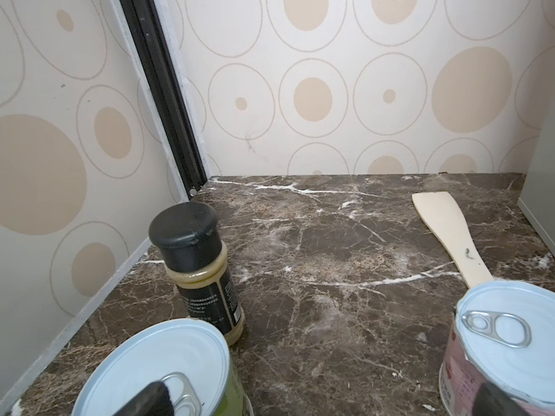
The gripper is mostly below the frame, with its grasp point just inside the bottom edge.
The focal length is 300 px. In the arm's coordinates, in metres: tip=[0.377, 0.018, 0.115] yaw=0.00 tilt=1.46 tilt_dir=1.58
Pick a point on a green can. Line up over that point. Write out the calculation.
Green can: at (154, 363)
Where the gripper would land: below the picture
Gap right in the picture ≈ -0.092 m
Gap up in the picture ≈ 0.050 m
Picture right, in the arm's axes = (cos(yaw), sin(yaw)) = (cos(0.00), sin(0.00)) = (1.000, 0.000)
Picture up, in the arm's axes = (-sin(yaw), cos(yaw)) = (0.000, 1.000)
Move = gap right * picture right + gap up * picture up = -0.092 * (1.000, 0.000) + 0.050 * (0.000, 1.000) = (-0.092, 0.050) m
Goal = tip + move = (0.377, 0.018) + (-0.092, 0.050) = (0.285, 0.068) m
Distance to move = sqrt((-0.092)^2 + 0.050^2) = 0.105 m
Lined up before the move (within 0.02 m)? 0.105 >= 0.02, so no
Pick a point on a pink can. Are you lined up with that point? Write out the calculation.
Pink can: at (549, 354)
Where the gripper would land: below the picture
Gap right in the picture ≈ 0.114 m
Gap up in the picture ≈ 0.042 m
Picture right, in the arm's axes = (cos(yaw), sin(yaw)) = (cos(0.00), sin(0.00)) = (1.000, 0.000)
Picture up, in the arm's axes = (-sin(yaw), cos(yaw)) = (0.000, 1.000)
Move = gap right * picture right + gap up * picture up = 0.114 * (1.000, 0.000) + 0.042 * (0.000, 1.000) = (0.114, 0.042) m
Goal = tip + move = (0.377, 0.018) + (0.114, 0.042) = (0.491, 0.060) m
Distance to move = sqrt(0.114^2 + 0.042^2) = 0.121 m
Lined up (within 0.02 m)? 0.121 >= 0.02, so no
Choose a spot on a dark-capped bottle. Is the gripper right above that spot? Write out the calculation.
Dark-capped bottle: at (197, 265)
Where the gripper would land: below the picture
Gap right in the picture ≈ -0.078 m
Gap up in the picture ≈ 0.097 m
Picture right, in the arm's axes = (cos(yaw), sin(yaw)) = (cos(0.00), sin(0.00)) = (1.000, 0.000)
Picture up, in the arm's axes = (-sin(yaw), cos(yaw)) = (0.000, 1.000)
Move = gap right * picture right + gap up * picture up = -0.078 * (1.000, 0.000) + 0.097 * (0.000, 1.000) = (-0.078, 0.097) m
Goal = tip + move = (0.377, 0.018) + (-0.078, 0.097) = (0.299, 0.115) m
Distance to move = sqrt((-0.078)^2 + 0.097^2) = 0.124 m
Lined up (within 0.02 m)? 0.124 >= 0.02, so no
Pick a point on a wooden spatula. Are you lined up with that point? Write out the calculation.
Wooden spatula: at (450, 237)
Where the gripper would land: below the picture
Gap right in the picture ≈ 0.135 m
Gap up in the picture ≈ 0.212 m
Picture right, in the arm's axes = (cos(yaw), sin(yaw)) = (cos(0.00), sin(0.00)) = (1.000, 0.000)
Picture up, in the arm's axes = (-sin(yaw), cos(yaw)) = (0.000, 1.000)
Move = gap right * picture right + gap up * picture up = 0.135 * (1.000, 0.000) + 0.212 * (0.000, 1.000) = (0.135, 0.212) m
Goal = tip + move = (0.377, 0.018) + (0.135, 0.212) = (0.512, 0.230) m
Distance to move = sqrt(0.135^2 + 0.212^2) = 0.251 m
Lined up (within 0.02 m)? 0.251 >= 0.02, so no
